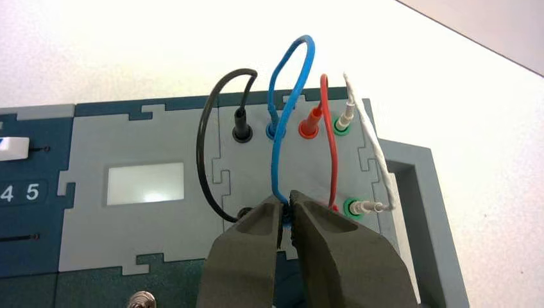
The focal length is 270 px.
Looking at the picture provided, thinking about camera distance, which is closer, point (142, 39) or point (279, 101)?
point (279, 101)

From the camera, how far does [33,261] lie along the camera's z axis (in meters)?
0.162

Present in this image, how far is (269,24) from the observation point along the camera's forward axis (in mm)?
317

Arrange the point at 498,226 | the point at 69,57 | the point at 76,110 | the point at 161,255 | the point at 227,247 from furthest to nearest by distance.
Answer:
1. the point at 69,57
2. the point at 498,226
3. the point at 76,110
4. the point at 161,255
5. the point at 227,247

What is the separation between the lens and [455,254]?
0.568 feet

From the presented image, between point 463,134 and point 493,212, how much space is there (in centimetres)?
8.4

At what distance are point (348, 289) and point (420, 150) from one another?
0.153 metres

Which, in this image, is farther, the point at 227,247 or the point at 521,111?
the point at 521,111

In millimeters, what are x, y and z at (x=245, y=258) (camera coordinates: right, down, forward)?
(-7, 28, 73)

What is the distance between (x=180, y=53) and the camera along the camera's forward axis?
11.88 inches

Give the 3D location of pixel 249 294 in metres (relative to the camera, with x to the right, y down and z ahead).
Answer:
(-0.005, 0.036, 0.069)

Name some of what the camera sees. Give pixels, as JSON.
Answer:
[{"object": "black wire", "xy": [201, 147]}, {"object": "blue socket", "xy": [274, 130]}, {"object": "white wire", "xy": [376, 150]}, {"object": "blue wire", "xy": [291, 84]}, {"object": "red wire", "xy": [332, 142]}]

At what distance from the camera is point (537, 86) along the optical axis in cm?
31.1

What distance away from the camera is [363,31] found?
0.320 meters

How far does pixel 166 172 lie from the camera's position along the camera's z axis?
180 millimetres

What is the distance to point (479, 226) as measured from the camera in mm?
266

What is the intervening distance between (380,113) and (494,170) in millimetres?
130
